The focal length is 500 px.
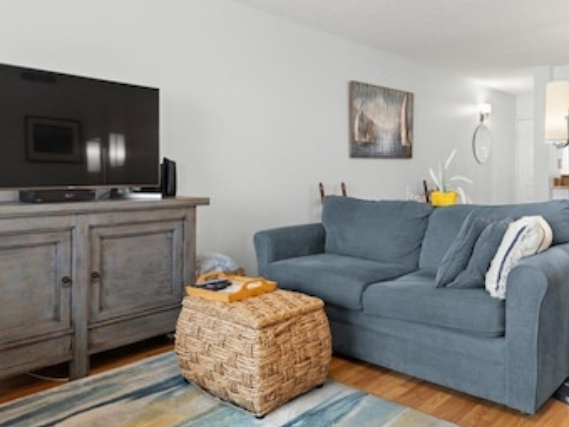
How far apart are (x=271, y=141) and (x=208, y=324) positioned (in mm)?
2286

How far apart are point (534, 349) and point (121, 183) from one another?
2506mm

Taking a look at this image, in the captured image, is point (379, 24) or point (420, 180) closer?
point (379, 24)

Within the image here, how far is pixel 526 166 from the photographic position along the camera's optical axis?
8559 millimetres

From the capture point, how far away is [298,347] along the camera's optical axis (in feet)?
8.19

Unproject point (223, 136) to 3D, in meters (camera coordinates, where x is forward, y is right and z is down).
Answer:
(4.10, -0.49, -0.64)

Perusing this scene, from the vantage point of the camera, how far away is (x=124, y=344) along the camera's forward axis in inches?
120

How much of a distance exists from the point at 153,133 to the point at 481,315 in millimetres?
2316

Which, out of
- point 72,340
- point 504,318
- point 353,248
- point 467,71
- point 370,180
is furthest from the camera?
point 467,71

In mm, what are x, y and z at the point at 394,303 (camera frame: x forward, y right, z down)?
(2728, 606, 487)

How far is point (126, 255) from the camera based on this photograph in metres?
3.02

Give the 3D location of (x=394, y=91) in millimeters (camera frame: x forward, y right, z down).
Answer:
(5783, 1321, -1468)

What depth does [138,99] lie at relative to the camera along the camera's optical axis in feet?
10.8

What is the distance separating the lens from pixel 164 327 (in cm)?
324

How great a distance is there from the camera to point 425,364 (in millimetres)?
2639

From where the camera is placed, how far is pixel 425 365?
8.66 ft

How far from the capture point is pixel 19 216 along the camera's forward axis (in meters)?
2.59

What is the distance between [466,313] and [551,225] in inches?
35.2

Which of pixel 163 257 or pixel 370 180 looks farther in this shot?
pixel 370 180

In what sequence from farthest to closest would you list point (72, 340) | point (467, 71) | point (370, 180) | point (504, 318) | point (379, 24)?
point (467, 71), point (370, 180), point (379, 24), point (72, 340), point (504, 318)

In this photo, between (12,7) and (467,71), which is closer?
(12,7)

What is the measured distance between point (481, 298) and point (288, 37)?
3147 mm

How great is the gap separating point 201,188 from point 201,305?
151 cm
